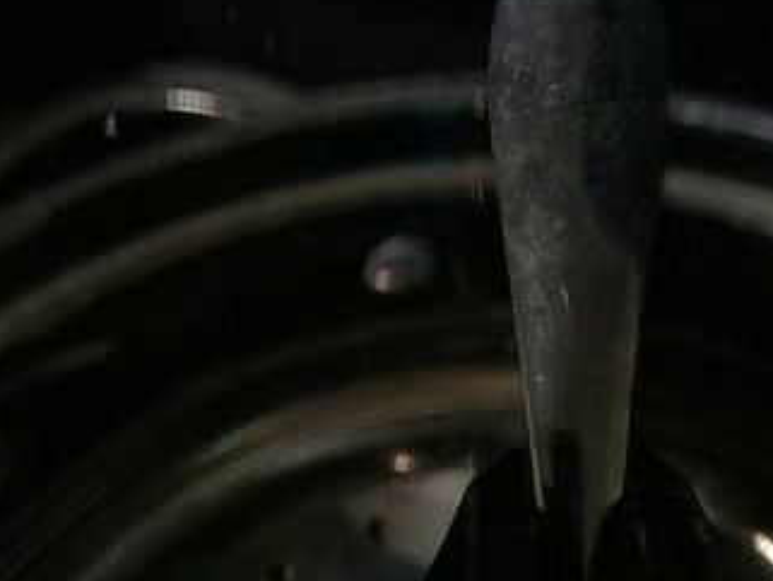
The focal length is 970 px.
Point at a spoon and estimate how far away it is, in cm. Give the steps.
Position in the image: (574, 157)
Edge pixels: (501, 220), (655, 211)
Apparent size = sqrt((655 - 501)^2 + (220 - 211)^2) = 154 px
True size ≈ 1.7 cm
Distance = focal length * true size / apparent size = 970 * 1.7 / 154 = 10.7 cm
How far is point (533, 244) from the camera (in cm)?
10.5
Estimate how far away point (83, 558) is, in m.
0.152
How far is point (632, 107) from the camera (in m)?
0.103
